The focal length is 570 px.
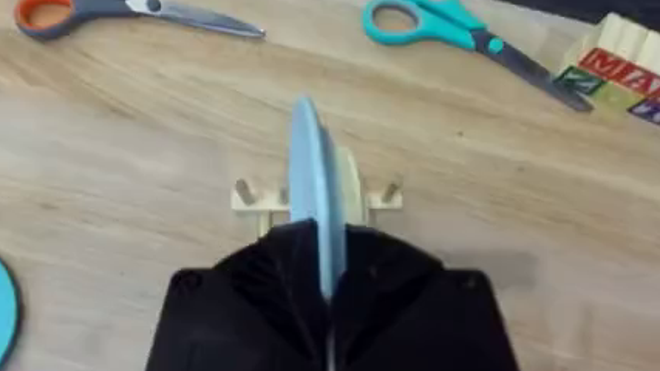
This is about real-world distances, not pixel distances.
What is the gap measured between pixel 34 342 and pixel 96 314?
0.151 ft

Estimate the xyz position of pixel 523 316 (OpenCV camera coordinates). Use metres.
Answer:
(0.142, 0.097, 0.417)

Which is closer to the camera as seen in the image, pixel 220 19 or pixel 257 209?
pixel 257 209

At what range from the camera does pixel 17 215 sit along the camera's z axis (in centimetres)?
41.7

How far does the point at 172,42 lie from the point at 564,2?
130.7cm

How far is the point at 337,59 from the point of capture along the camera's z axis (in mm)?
457

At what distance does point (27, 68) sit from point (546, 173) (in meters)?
0.415

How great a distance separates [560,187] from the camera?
1.448 feet

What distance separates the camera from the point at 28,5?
0.444 meters

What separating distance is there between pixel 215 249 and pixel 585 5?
139.4 centimetres

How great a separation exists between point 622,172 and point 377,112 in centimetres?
19.7

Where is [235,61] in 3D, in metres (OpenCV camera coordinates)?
(-0.075, -0.100, 0.453)

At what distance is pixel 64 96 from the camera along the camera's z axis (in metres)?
0.439

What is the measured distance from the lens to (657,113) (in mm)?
442

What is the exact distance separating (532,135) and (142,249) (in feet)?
1.026

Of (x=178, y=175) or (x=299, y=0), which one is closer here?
(x=178, y=175)

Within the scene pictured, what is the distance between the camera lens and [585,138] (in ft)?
1.482

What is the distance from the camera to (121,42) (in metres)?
0.452

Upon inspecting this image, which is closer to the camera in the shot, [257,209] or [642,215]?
[257,209]

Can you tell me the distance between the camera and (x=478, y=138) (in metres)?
0.448

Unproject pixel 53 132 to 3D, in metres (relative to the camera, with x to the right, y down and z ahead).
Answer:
(-0.212, -0.041, 0.432)
